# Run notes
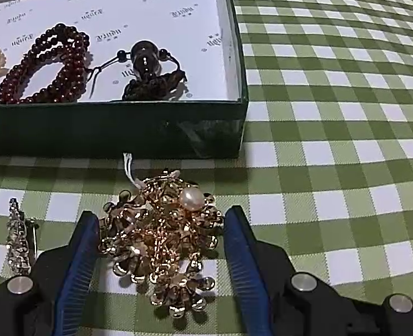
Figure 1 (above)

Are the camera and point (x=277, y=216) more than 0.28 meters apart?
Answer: nope
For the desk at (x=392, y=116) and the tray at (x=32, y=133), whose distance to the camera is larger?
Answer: the desk
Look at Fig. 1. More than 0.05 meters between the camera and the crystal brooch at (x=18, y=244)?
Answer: yep
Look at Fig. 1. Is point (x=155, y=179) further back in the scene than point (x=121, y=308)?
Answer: yep
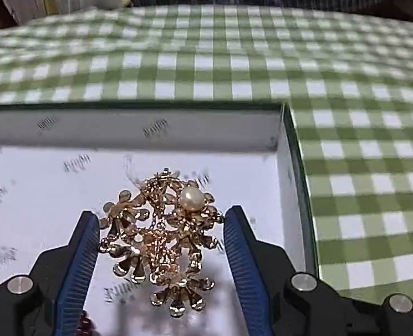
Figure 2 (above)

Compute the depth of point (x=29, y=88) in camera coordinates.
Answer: 0.26 meters
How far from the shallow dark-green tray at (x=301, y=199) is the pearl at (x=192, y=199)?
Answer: 0.05 meters
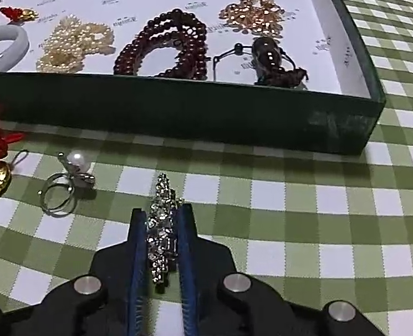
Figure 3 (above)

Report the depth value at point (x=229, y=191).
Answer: 0.14 meters
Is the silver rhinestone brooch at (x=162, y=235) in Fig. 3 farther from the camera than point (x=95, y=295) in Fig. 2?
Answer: nope
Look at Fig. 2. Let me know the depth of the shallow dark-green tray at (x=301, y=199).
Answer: 0.15 meters
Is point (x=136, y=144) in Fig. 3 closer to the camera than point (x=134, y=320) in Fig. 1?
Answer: nope
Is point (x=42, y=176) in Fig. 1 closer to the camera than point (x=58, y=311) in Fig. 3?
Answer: nope
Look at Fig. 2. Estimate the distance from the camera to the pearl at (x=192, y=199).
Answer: 0.13 meters
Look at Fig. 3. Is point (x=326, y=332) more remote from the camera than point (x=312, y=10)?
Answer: nope
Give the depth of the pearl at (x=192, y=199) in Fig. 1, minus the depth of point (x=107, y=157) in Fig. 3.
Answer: -0.03 meters
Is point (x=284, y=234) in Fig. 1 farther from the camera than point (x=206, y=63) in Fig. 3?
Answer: nope
